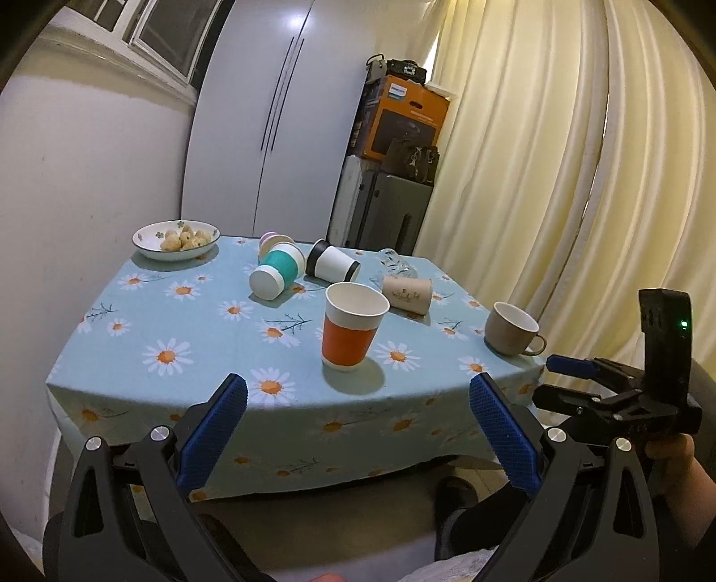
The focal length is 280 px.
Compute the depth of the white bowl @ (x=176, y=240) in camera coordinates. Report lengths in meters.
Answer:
around 0.46 m
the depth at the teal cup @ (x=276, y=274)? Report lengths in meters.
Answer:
around 0.41 m
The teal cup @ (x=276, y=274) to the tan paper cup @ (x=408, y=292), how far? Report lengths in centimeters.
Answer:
around 23 cm
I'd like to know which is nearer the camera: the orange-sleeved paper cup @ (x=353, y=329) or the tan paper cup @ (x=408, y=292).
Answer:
the orange-sleeved paper cup
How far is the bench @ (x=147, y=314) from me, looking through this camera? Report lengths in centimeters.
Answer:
around 31 cm
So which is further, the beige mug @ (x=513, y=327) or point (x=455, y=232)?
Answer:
point (x=455, y=232)
